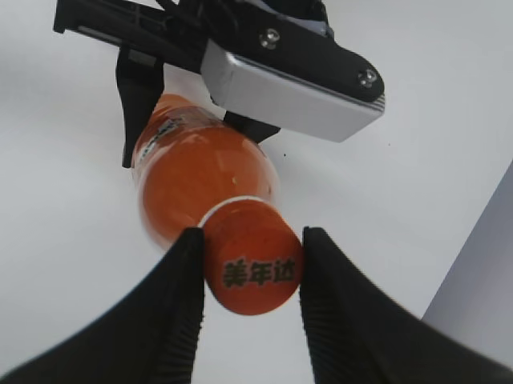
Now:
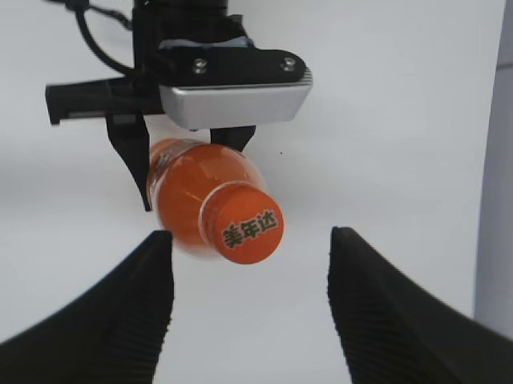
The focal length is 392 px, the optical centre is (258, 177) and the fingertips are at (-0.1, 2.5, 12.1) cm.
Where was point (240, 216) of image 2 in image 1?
[256, 254]
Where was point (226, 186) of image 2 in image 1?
[249, 201]
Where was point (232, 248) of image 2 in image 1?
[228, 288]
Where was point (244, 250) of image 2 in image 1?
[241, 298]
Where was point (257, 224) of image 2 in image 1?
[272, 271]
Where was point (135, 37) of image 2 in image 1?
out of view
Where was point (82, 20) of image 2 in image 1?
out of view
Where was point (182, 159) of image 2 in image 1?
[196, 137]
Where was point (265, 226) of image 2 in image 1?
[280, 276]
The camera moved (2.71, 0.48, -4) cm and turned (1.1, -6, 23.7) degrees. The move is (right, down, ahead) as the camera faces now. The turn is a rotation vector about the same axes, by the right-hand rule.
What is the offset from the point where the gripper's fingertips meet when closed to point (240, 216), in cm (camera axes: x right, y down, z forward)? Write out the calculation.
Match in image 1: (256, 254)
Lens distortion: small
Without the rotation = (256, 254) rotated by (-1.1, 6, -23.7) degrees = (329, 248)
Parallax in x = 329 - 240 = 89 px
Pixels from centre = 329 - 258 = 71 px
Depth = (focal length * move right - pixels from centre * move ahead) / parallax = (392 * 2.71 - 71 * (-4)) / 89 = (1062.32 - (-284)) / 89 = 1346.32 / 89 = 15.1 cm
Right of the camera = (x - centre x) * depth / focal length = (240 - 258) * 15.1 / 392 = -0.7 cm
Down from the camera = (y - centre y) * depth / focal length = (216 - 177) * 15.1 / 392 = 1.5 cm
Offset = (right, down, depth) - fingertips = (-0.7, 1.5, 15.1) - (-0.1, 2.5, 12.1) = (-0.6, -1.0, 3.0) cm
Would closing now pinch that exact spot? no
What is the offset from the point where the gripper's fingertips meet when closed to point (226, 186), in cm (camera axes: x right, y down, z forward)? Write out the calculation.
Match in image 1: (249, 201)
Lens distortion: small
Without the rotation = (249, 201) rotated by (-1.1, 6, -23.7) degrees = (301, 202)
Parallax in x = 301 - 226 = 75 px
Pixels from centre = 301 - 258 = 43 px
Depth = (focal length * move right - pixels from centre * move ahead) / parallax = (392 * 2.71 - 43 * (-4)) / 75 = (1062.32 - (-172)) / 75 = 1234.32 / 75 = 16.5 cm
Right of the camera = (x - centre x) * depth / focal length = (226 - 258) * 16.5 / 392 = -1.3 cm
Down from the camera = (y - centre y) * depth / focal length = (186 - 177) * 16.5 / 392 = 0.4 cm
Offset = (right, down, depth) - fingertips = (-1.3, 0.4, 16.5) - (-0.1, 2.5, 12.1) = (-1.2, -2.1, 4.4) cm
Would closing now pinch that exact spot? no
